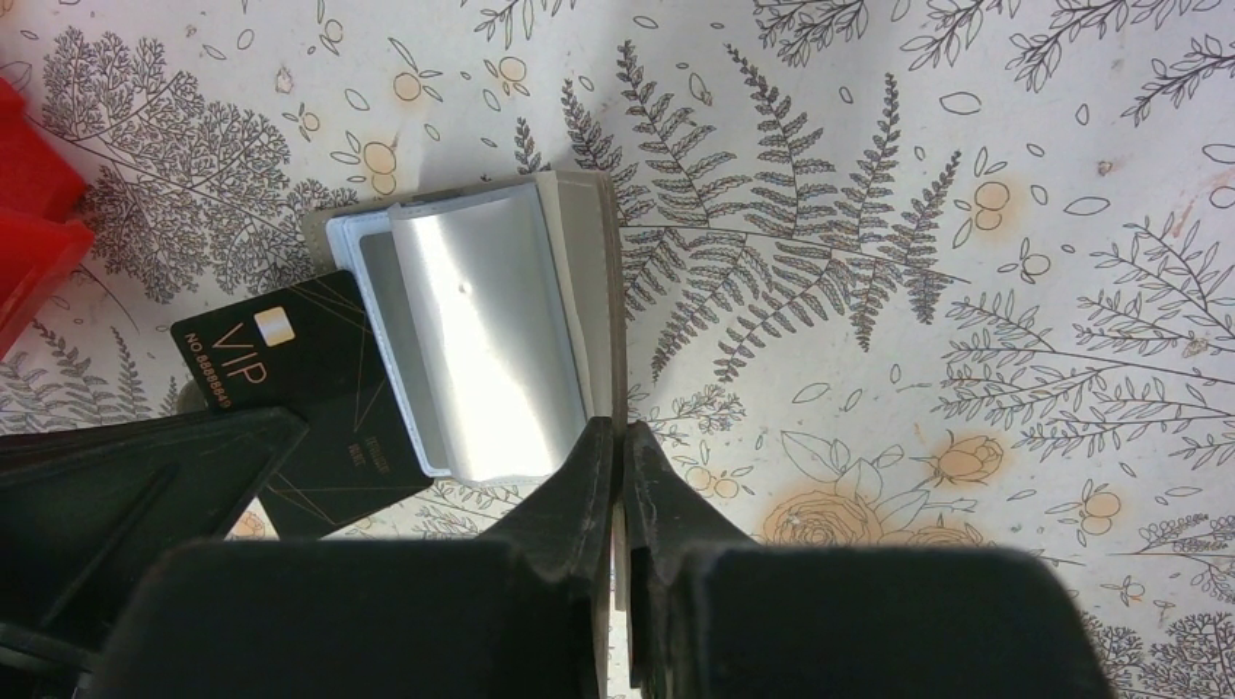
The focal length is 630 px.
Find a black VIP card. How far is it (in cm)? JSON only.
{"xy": [280, 350], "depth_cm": 19.9}
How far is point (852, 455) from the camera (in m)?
0.209
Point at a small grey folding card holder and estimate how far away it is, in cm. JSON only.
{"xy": [482, 262], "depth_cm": 17.7}
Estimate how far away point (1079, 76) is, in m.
0.159
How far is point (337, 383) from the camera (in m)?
0.208
